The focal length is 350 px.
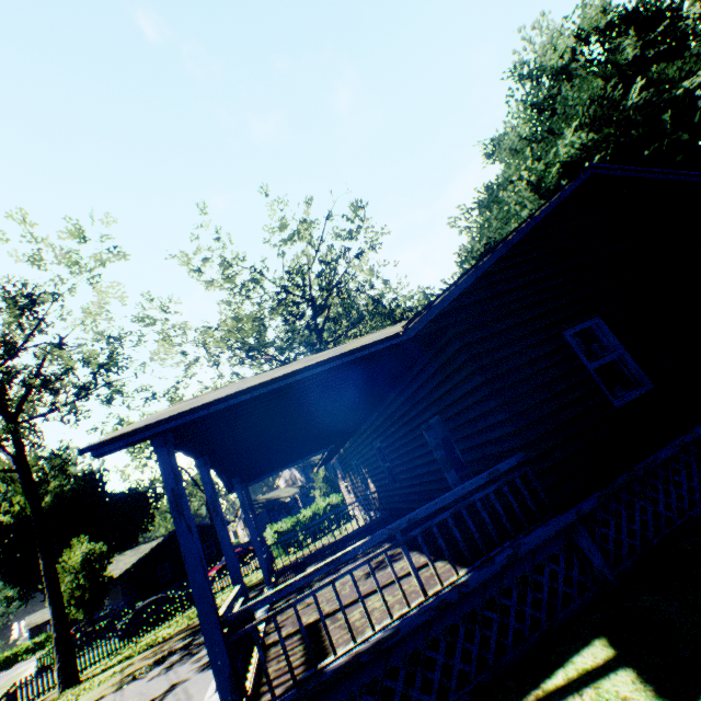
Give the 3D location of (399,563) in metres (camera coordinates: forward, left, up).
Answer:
(7.09, -0.99, -4.31)

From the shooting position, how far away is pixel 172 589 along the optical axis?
125 feet

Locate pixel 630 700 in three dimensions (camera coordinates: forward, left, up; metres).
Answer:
(3.28, -2.62, -3.27)

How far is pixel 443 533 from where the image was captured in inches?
302

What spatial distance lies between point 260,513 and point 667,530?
5656 centimetres

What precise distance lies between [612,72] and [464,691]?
3670 cm

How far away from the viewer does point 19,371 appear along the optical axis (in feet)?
63.3

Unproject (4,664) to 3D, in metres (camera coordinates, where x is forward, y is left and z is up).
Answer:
(55.31, 54.53, -49.52)

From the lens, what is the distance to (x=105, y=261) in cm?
1912

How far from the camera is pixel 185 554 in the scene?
4320mm

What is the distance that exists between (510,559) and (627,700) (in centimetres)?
160

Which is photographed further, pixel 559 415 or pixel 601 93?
pixel 601 93

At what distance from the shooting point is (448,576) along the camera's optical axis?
5262mm

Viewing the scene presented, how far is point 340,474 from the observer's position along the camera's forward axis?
796 inches

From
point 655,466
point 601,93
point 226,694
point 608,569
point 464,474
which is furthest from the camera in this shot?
point 601,93

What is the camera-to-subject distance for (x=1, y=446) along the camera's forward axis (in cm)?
2081

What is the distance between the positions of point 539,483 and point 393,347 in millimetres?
3130

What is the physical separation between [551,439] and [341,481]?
62.5ft

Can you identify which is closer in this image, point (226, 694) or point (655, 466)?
point (226, 694)

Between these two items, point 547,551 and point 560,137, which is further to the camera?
point 560,137

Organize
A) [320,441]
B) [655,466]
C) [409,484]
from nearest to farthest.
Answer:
1. [655,466]
2. [409,484]
3. [320,441]

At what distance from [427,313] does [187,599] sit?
1152 inches

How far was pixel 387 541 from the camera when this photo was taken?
956 cm
